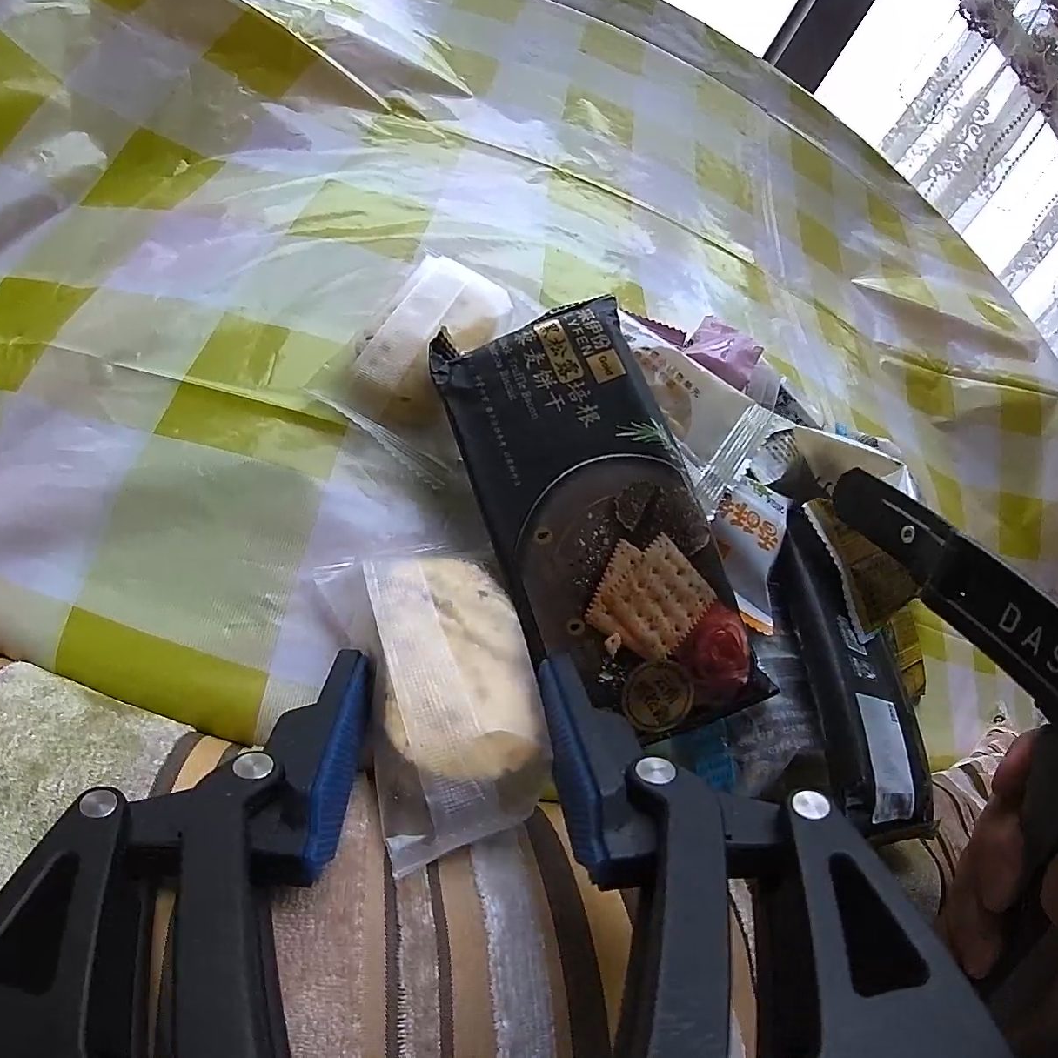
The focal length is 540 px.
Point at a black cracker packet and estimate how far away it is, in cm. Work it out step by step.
Pixel: (579, 478)
Edges: (498, 558), (688, 482)
Size in pixels = √((688 − 498)² + (558 − 482)²) = 205 px
Actual size ≈ 5.1 cm
Distance = focal length × actual size ÷ size in pixels = 540 × 5.1 ÷ 205 = 13.4 cm
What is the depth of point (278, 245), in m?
0.186
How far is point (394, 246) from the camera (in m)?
0.203
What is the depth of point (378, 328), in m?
0.159
